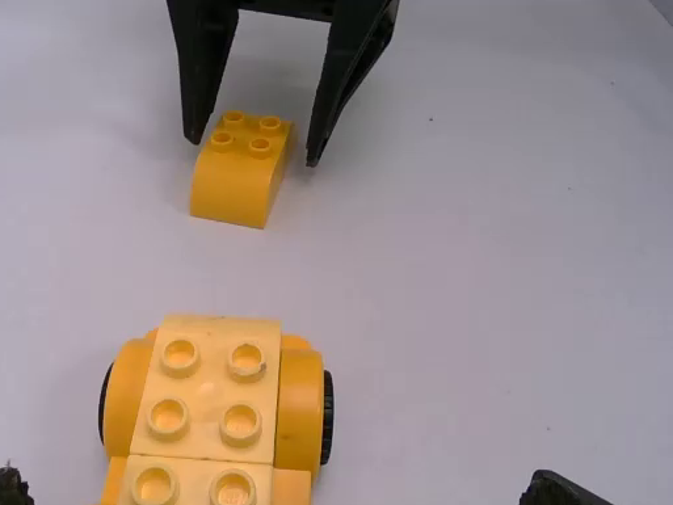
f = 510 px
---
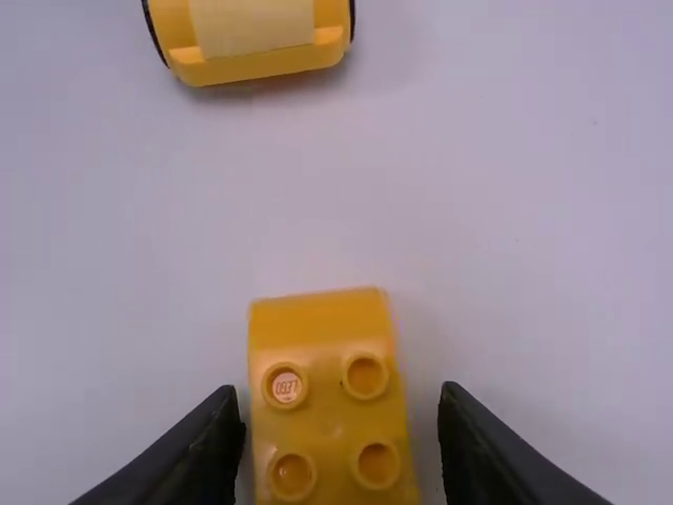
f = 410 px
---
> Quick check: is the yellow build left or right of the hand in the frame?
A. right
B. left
B. left
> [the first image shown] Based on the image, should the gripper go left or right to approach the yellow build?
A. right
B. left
B. left
